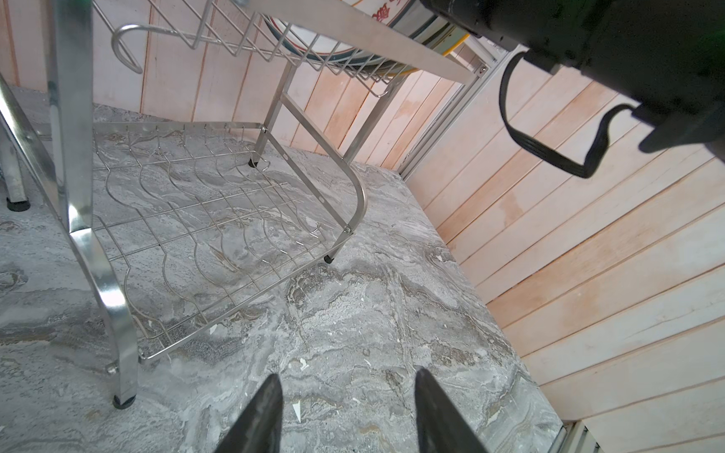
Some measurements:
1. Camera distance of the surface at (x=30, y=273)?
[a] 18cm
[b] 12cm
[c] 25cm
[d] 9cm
[c]
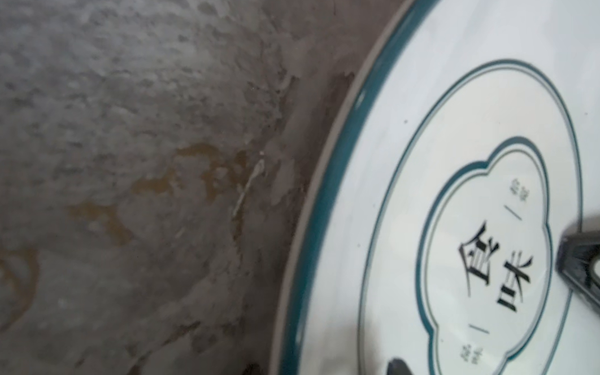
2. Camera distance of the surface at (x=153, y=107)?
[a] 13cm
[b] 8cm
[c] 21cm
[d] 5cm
[b]
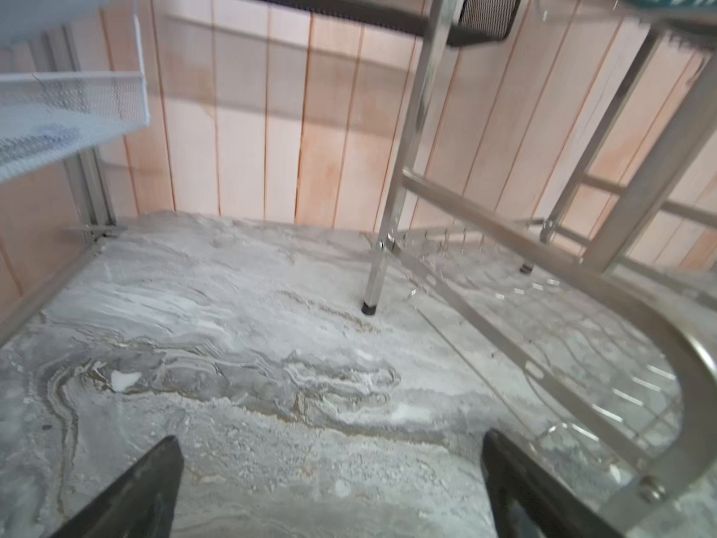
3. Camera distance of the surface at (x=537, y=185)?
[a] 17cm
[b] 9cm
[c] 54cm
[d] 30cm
[c]
